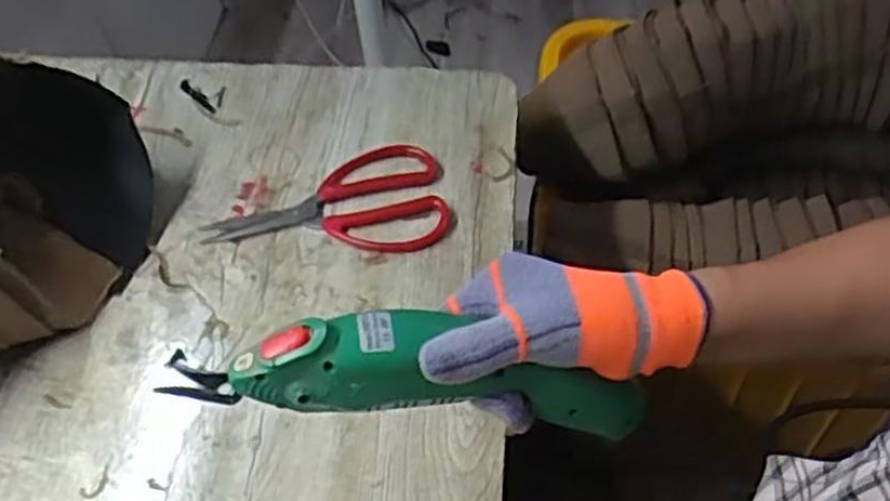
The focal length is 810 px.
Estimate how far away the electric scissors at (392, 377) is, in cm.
41.1
